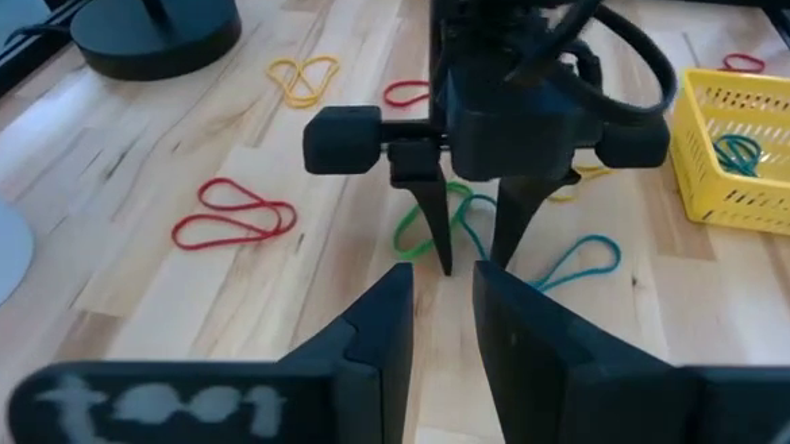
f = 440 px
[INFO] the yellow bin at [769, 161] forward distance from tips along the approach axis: 23.5cm
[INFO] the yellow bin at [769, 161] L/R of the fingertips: Right
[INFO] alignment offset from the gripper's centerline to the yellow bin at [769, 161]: Right: 27.2cm and down: 2.7cm
